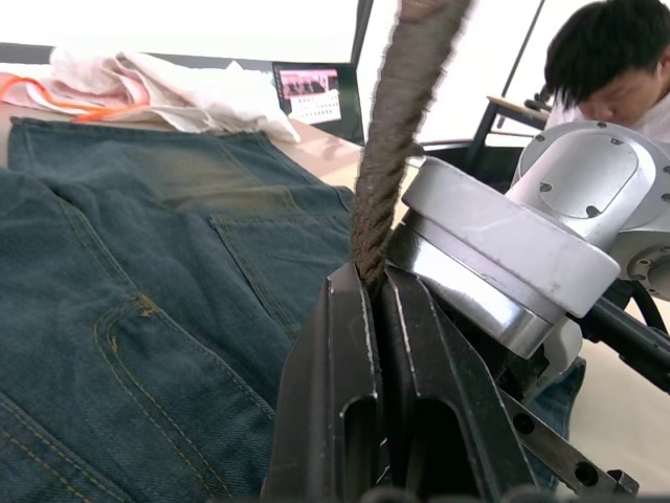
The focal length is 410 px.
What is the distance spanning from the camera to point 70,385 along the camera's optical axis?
7.10 inches

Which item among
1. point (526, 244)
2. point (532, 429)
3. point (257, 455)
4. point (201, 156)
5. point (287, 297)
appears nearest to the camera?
point (526, 244)

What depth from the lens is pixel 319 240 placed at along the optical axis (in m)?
0.35

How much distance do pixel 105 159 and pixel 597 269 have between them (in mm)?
400

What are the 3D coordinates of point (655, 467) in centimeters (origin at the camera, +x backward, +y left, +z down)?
(-22.2, -18.2, 12.3)

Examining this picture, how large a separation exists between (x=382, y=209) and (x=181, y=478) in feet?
0.46

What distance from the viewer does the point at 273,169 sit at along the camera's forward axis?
0.47 metres

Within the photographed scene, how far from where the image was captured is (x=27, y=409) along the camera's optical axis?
0.551ft

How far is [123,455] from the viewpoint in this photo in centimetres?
16.0

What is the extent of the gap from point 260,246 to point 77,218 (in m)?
0.13

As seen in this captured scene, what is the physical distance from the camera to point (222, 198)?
0.37 metres

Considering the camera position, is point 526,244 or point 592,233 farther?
point 592,233

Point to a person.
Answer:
[612,63]

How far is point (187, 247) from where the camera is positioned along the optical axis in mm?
286

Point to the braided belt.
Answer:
(397, 126)

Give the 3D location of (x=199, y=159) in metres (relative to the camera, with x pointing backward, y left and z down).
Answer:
(-0.435, 0.140, -0.095)

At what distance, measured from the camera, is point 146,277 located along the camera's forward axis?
24.9 centimetres

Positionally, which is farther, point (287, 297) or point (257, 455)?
point (287, 297)

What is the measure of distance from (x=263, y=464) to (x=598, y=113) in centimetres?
96.6
